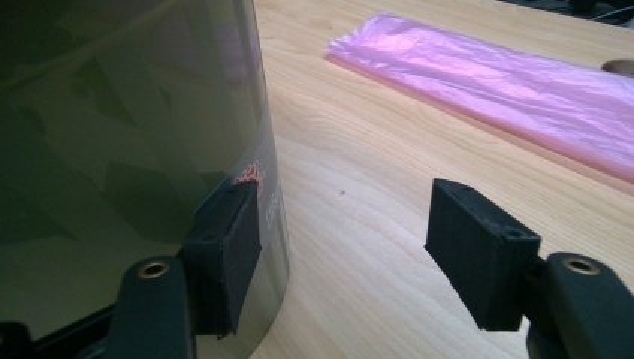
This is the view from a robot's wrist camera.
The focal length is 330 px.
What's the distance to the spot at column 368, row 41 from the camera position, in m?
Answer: Close to 0.363 m.
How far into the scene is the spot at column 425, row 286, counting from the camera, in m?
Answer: That's 0.188 m.
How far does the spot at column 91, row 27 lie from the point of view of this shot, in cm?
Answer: Depth: 6.3 cm.
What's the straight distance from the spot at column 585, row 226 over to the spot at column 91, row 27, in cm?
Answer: Around 26.1 cm, point to point.
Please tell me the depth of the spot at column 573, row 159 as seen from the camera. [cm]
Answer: Roughly 23.7 cm from the viewpoint.
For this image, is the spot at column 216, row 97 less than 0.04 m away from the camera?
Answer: nope
